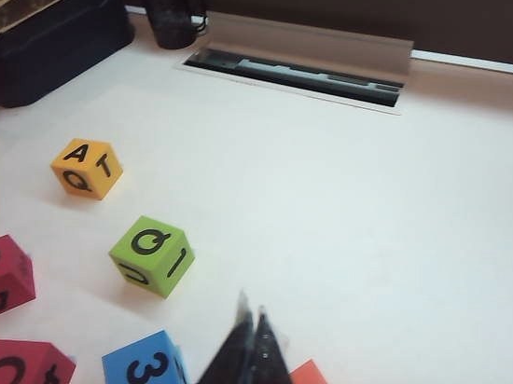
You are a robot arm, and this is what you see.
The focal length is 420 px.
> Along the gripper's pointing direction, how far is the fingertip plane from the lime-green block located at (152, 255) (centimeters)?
22.6cm ahead.
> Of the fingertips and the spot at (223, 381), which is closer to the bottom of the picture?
The spot at (223, 381) is nearer the bottom of the picture than the fingertips.
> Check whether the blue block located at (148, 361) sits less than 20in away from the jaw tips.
Yes.
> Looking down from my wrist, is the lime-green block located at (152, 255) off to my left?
Yes.
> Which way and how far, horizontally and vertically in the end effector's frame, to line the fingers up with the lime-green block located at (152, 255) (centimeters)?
You'd move 12.7cm left and 20.3cm down.
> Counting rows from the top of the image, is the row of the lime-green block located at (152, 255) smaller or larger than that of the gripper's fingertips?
The row number is smaller for the lime-green block located at (152, 255).
